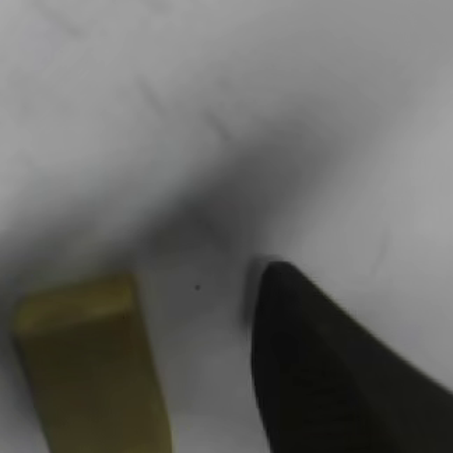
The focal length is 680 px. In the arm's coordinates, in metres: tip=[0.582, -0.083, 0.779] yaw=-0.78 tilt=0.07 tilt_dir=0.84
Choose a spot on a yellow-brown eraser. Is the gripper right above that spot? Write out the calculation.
Yellow-brown eraser: pixel (92, 374)
Where the gripper would land: (120, 325)
Gap right in the picture ≈ -0.005 m
Gap up in the picture ≈ -0.005 m
Picture right, in the arm's axes = (cos(yaw), sin(yaw)) = (cos(-0.78), sin(-0.78)) = (0.711, -0.703)
Picture up, in the arm's axes = (-sin(yaw), cos(yaw)) = (0.703, 0.711)
Move = gap right × picture right + gap up × picture up = -0.005 × (0.711, -0.703) + (-0.005) × (0.703, 0.711) = (-0.007, 0.000) m
New position = tip + move = (0.582, -0.083) + (-0.007, 0.000) = (0.575, -0.083) m
Distance to move = √((-0.007)² + 0.000²) = 0.007 m
Lined up (within 0.02 m)? 0.007 < 0.02, so yes
